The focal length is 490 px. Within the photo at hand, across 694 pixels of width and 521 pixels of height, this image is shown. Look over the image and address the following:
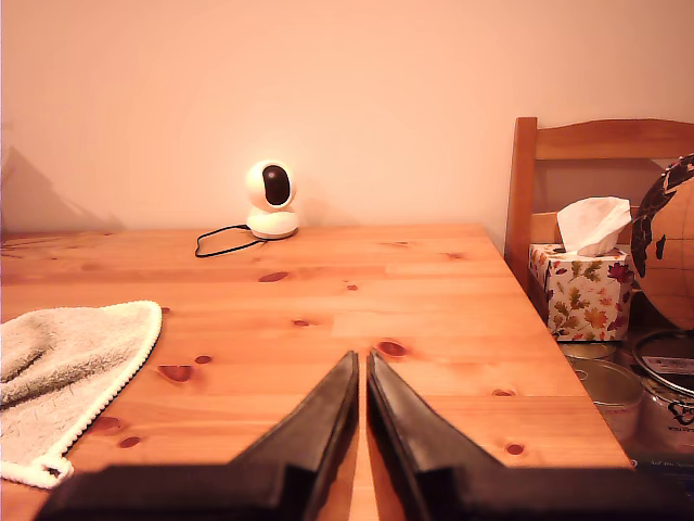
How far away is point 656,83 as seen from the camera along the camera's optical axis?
748 millimetres

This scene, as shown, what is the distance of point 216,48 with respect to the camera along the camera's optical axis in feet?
2.51

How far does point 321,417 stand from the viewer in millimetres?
94

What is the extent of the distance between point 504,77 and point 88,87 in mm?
661

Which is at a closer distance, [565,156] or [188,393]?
[188,393]

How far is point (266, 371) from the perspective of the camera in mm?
423

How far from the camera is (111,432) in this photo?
362mm

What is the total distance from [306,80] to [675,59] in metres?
0.55

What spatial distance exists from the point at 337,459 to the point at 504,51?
0.78 metres

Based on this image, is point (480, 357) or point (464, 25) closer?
point (480, 357)

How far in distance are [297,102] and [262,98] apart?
2.20 inches

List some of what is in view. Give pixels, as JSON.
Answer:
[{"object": "tissue box", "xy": [586, 284]}]

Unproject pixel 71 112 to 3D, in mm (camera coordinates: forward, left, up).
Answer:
(821, 467, 245)

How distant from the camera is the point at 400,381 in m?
0.11

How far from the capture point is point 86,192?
87.3cm

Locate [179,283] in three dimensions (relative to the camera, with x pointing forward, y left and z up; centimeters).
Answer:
(59.8, 21.0, -2.9)

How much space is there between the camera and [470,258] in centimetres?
66.3

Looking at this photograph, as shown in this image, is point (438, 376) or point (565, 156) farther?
point (565, 156)
